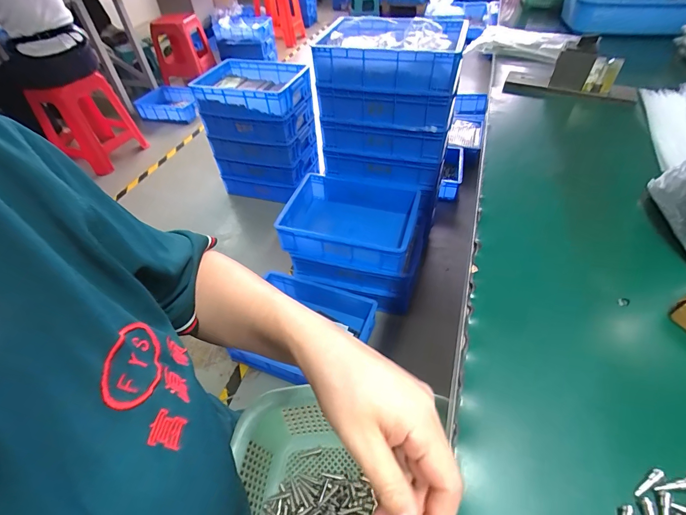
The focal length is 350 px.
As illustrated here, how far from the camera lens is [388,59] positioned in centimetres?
92.3

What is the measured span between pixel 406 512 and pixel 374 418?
0.050 meters

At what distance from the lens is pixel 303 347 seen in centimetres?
23.1

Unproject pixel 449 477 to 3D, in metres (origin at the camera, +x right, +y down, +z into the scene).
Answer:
(0.057, 0.117, 0.188)

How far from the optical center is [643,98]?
0.565 meters

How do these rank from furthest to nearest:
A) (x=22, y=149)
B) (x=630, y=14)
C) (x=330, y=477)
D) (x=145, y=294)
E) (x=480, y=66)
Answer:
1. (x=480, y=66)
2. (x=630, y=14)
3. (x=330, y=477)
4. (x=145, y=294)
5. (x=22, y=149)

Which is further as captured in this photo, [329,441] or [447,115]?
[447,115]

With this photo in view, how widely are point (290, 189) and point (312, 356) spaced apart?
1.421 m

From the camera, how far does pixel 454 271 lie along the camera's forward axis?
1.268 metres

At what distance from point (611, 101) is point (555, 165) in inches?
9.31

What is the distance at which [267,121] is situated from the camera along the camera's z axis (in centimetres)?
135.9

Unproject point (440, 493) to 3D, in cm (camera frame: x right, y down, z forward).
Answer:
(5.3, 12.7, 18.9)

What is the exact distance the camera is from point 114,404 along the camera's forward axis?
0.543 feet

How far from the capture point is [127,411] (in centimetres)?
16.8

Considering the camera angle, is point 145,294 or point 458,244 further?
point 458,244

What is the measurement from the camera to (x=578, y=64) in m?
0.566

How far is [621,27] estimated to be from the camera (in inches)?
30.41

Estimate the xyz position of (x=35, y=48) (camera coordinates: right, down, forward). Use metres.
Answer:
(-1.292, -0.880, 1.473)

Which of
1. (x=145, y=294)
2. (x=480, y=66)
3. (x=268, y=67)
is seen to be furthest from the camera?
(x=480, y=66)

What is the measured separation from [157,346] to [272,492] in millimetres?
235

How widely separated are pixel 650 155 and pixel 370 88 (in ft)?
2.305

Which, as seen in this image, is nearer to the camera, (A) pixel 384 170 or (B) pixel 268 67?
(A) pixel 384 170

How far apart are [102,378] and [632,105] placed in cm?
75.6
